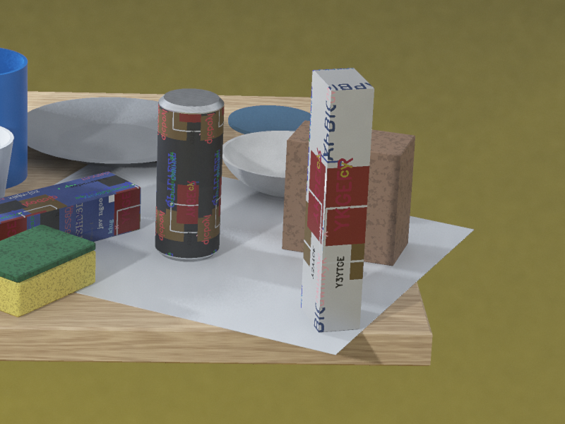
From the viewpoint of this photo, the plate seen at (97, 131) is 2.10 m away.
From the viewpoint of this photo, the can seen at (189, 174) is 1.79 m away.
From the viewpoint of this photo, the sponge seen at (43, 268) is 1.72 m away.
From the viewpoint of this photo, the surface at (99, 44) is 4.53 m away.
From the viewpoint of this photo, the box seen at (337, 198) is 1.67 m away.
